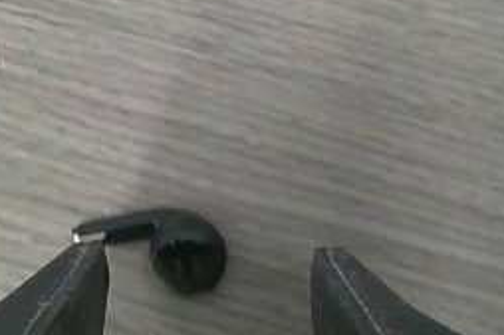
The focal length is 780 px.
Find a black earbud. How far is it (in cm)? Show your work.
Location: (185, 244)
Opposite edges: (112, 216), (222, 271)
Size in pixels = √((222 − 112)² + (271 − 216)²) = 123 px
Actual size ≈ 2.6 cm
Depth = focal length × actual size / size in pixels = 780 × 2.6 / 123 = 16.5 cm
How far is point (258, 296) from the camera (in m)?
0.160
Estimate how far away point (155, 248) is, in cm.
15.9
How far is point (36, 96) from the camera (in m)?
0.171
